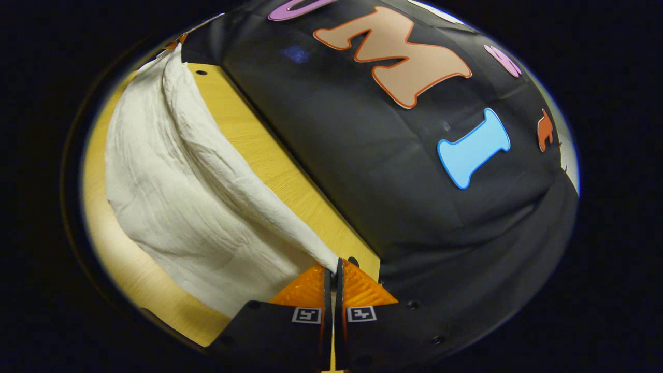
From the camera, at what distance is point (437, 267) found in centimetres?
47.8

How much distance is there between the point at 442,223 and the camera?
0.410 metres

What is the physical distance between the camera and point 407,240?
46.4 cm

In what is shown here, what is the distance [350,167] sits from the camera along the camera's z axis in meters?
0.417

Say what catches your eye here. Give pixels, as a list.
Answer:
- trousers (181,207)

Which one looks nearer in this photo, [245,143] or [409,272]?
[245,143]

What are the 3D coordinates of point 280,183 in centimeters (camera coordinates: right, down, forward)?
(-12.1, -1.9, 37.6)

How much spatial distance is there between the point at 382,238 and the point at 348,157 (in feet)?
0.993

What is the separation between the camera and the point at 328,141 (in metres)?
0.403

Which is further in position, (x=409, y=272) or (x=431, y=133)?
(x=409, y=272)

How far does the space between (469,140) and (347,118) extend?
13.42 inches

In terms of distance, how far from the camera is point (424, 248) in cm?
47.0

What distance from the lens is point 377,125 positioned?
1.168 ft

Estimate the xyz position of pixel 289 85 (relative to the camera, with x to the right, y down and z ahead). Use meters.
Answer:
(-0.117, -0.321, 0.354)

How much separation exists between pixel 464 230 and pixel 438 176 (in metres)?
0.247

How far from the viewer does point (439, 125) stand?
325mm

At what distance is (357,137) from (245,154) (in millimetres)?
267
